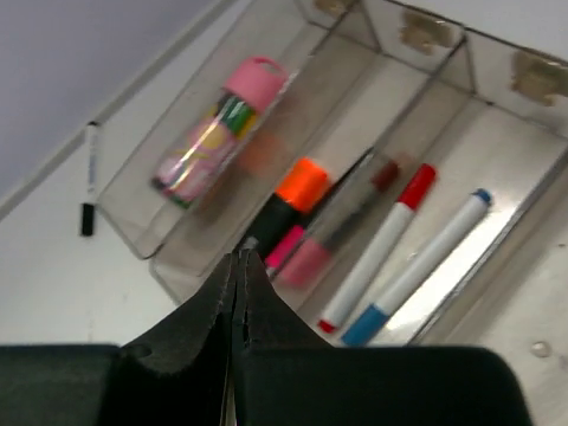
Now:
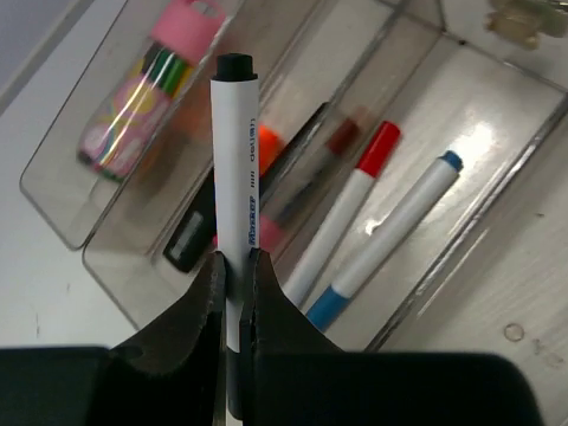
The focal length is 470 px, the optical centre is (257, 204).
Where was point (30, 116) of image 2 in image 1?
[101, 155]
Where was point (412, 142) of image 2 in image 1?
[447, 183]
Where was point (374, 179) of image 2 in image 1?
[413, 211]
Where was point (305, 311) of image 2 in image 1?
[349, 325]
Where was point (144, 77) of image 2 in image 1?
[217, 119]
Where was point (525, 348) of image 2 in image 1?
[552, 364]
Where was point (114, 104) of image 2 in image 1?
[187, 141]
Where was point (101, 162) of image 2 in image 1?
[171, 188]
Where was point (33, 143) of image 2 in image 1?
[102, 178]
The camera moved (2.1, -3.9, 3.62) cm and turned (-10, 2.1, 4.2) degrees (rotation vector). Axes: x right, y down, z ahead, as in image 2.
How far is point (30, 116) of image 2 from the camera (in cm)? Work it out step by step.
In image 1: (101, 155)
Lens distortion: small
Without the rotation = (101, 155) rotated by (10, -2.1, -4.2) degrees = (70, 81)
Shift in x = 70 - 30 = 40 px
Pixels from centre = 70 - 257 = -187 px
Depth = (focal length * move right - pixels from centre * move ahead) / shift = (470 * 2.1 - (-187) * 3.62) / 40 = (987 - (-676.94)) / 40 = 1663.94 / 40 = 41.6 cm
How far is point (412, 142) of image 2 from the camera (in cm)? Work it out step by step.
In image 1: (447, 183)
Lens distortion: small
Without the rotation = (447, 183) rotated by (10, -2.1, -4.2) degrees = (427, 87)
Shift in y = 87 - 142 = -55 px
Pixels from centre = 87 - 204 = -117 px
Depth = (focal length * move down - pixels from centre * move ahead) / shift = (470 * (-3.9) - (-117) * 3.62) / (-55) = (-1833 - (-423.54)) / (-55) = -1409.46 / (-55) = 25.6 cm
